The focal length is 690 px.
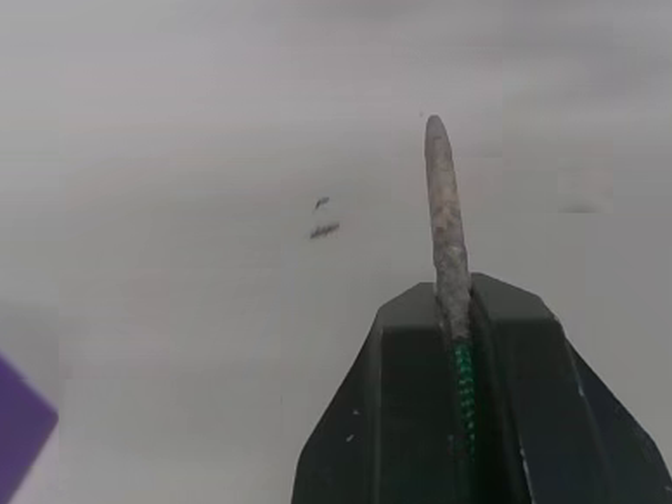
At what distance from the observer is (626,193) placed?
0.537 feet

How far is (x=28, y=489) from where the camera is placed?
0.467 feet

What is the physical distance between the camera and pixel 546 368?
0.069 meters

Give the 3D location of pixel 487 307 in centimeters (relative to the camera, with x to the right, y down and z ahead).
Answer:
(1.8, 0.7, 8.0)

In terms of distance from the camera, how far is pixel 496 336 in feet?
0.242

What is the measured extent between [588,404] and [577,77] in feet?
0.493

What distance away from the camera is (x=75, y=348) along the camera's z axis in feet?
0.532

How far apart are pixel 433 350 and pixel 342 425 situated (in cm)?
1.3

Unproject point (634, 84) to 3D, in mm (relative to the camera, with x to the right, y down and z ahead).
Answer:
(85, -48, 188)

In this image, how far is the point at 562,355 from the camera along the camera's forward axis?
71 millimetres

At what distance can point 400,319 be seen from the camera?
0.081m

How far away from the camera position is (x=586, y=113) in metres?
0.183

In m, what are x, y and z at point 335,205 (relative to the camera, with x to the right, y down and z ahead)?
(0.000, -0.012, 0.177)

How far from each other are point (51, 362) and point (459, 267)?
10.9 centimetres

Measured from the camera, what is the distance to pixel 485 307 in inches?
3.16

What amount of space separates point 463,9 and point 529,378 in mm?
182
